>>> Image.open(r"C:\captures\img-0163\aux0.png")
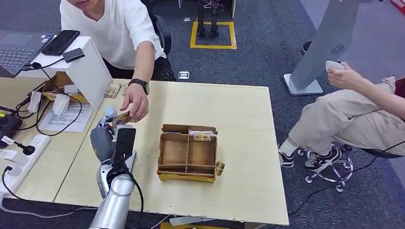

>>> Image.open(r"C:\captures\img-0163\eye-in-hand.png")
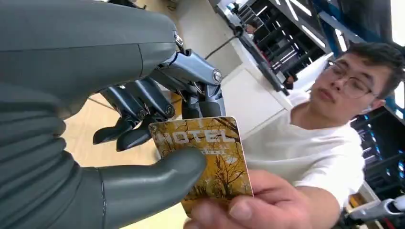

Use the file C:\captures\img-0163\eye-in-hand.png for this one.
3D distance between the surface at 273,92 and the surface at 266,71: 0.094 metres
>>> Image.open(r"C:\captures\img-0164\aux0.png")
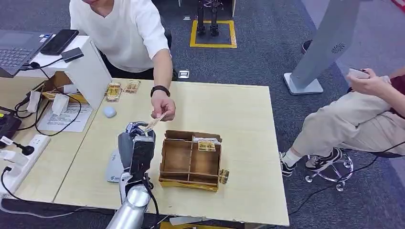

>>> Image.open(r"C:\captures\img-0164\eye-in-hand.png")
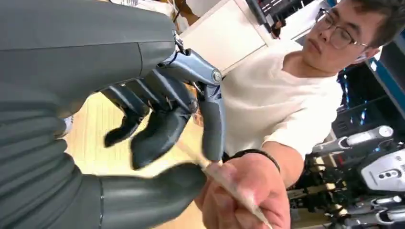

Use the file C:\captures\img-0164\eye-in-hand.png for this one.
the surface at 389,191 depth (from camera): 1.242 metres
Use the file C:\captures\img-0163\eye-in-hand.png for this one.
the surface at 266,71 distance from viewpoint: 0.654 metres
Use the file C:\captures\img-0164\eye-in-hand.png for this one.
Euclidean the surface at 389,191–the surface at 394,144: 0.297 metres
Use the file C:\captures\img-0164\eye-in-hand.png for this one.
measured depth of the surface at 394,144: 1.283 metres
